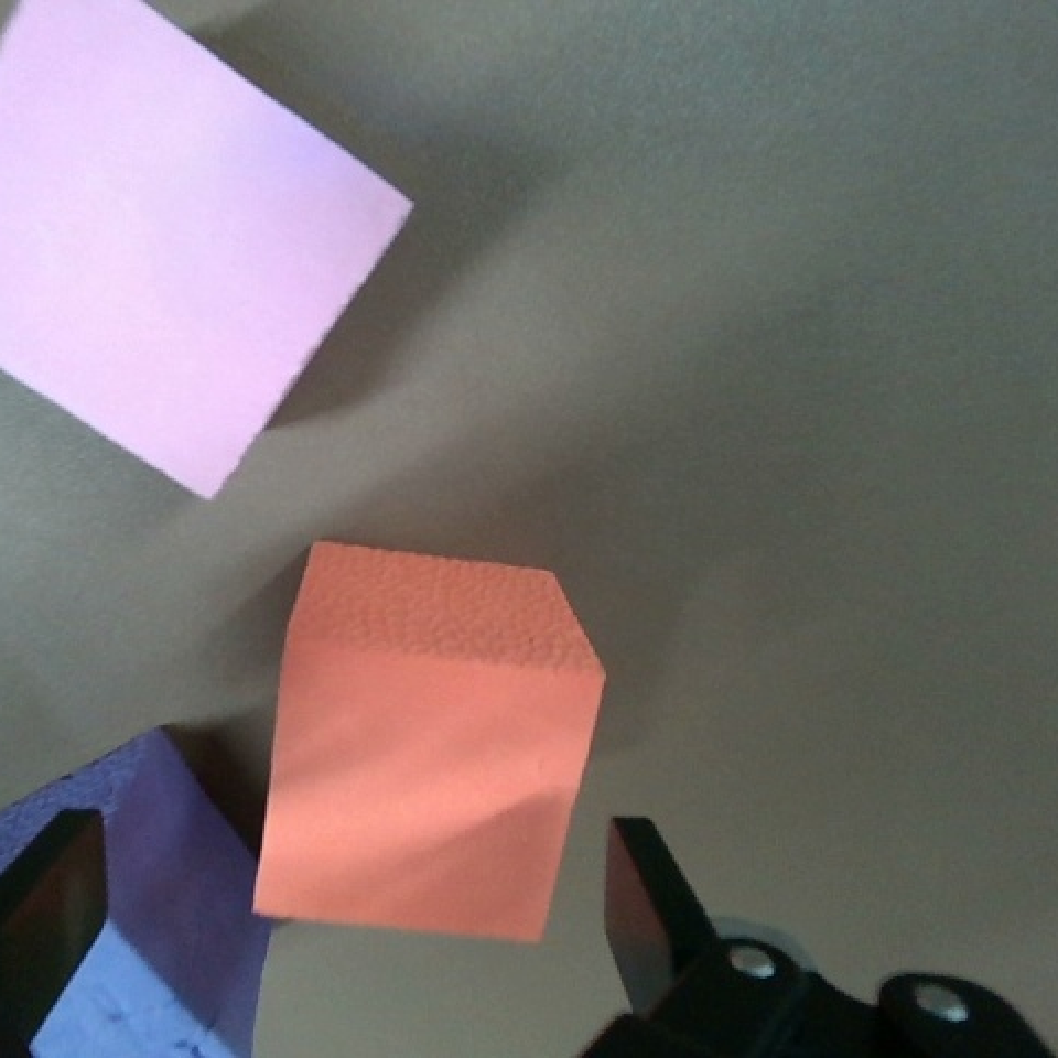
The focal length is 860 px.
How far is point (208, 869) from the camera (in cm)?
21.3
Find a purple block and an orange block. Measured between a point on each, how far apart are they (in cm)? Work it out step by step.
Purple block: pixel (139, 904), depth ≈ 18.4 cm
Orange block: pixel (426, 750), depth ≈ 16.0 cm
Gap across the image ≈ 7.3 cm
Depth gap = 18.4 - 16.0 = 2.4 cm
Distance = √(gap across the image² + depth gap²) = √(7.3² + 2.4²) = 7.7 cm
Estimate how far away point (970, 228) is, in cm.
18.9
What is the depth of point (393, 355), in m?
0.197
